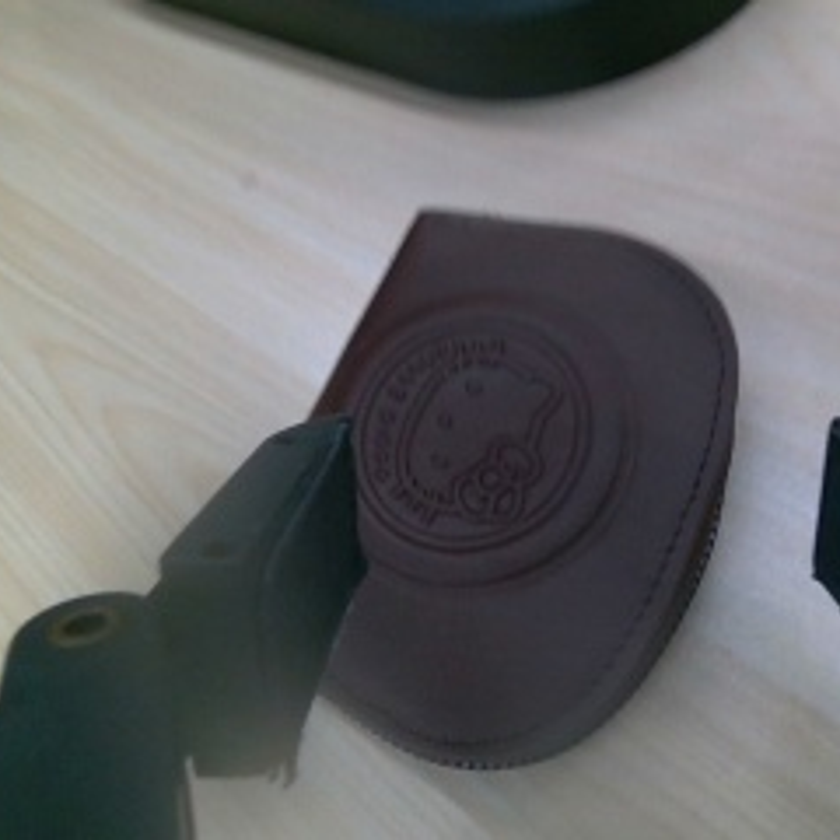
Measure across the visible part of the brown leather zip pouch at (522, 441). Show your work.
Real size ≈ 10.6 cm
Endpoints: (485, 764), (547, 225)
Apparent size = sqrt((547 - 485)^2 + (764 - 225)^2) = 543 px
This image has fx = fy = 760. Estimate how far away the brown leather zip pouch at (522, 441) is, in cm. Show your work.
Distance = focal length * real size / apparent size = 760 * 10.6 / 543 = 14.8 cm
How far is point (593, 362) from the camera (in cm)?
14.8
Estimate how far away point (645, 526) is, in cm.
13.6
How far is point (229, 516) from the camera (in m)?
0.076
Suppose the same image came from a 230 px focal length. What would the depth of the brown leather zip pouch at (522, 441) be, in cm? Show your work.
Distance = focal length * real size / apparent size = 230 * 10.6 / 543 = 4.5 cm
